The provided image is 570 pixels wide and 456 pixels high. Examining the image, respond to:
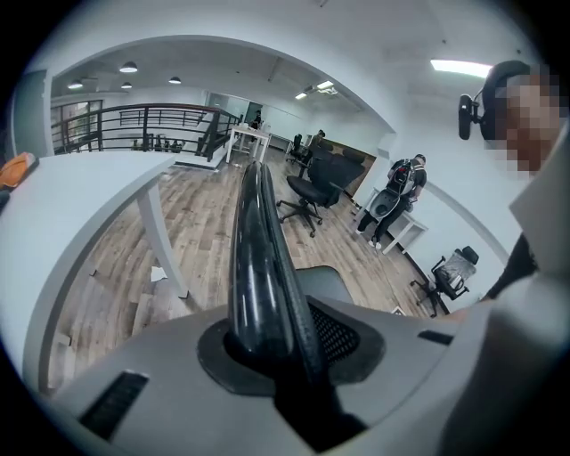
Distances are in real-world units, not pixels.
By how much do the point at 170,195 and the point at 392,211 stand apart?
2903 mm

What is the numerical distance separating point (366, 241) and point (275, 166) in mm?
2968

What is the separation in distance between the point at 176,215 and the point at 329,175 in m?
1.826

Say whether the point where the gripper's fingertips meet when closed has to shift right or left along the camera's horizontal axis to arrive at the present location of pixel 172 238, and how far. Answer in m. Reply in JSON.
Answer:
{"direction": "left", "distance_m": 0.924}

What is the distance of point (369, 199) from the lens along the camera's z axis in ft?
7.475

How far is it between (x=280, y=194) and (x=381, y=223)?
1686mm

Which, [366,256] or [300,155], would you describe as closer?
[366,256]

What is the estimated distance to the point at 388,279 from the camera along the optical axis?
1478 millimetres

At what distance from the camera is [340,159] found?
5.216ft

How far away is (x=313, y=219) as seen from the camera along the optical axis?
1.941 meters

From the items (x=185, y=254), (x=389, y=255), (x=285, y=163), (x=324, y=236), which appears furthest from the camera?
(x=285, y=163)

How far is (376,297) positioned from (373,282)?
0.683 feet

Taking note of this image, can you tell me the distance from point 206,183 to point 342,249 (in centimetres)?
205.4

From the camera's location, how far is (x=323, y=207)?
243.0cm

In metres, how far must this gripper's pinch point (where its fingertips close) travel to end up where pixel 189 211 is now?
1.468

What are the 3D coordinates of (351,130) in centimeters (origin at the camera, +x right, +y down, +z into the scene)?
(221.2, -337.2, 368.7)

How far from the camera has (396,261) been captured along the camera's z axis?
6.325ft

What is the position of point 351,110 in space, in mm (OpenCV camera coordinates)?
(2343, -4275, 3606)

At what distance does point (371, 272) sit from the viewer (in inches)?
57.81

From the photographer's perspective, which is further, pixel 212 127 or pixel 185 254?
pixel 212 127

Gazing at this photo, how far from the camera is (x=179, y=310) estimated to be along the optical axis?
1.902 ft

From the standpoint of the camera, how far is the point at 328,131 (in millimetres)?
4767

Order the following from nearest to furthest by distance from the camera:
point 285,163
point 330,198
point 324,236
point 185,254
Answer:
point 185,254
point 330,198
point 324,236
point 285,163

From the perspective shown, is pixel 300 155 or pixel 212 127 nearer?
pixel 212 127

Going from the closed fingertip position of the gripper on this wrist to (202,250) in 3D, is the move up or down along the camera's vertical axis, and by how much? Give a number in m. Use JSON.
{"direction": "down", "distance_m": 0.108}

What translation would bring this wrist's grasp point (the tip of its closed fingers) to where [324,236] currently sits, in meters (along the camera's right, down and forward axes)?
(0.489, 0.033, 1.580)

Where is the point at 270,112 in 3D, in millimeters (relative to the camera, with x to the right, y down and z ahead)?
(-713, -5336, 4960)
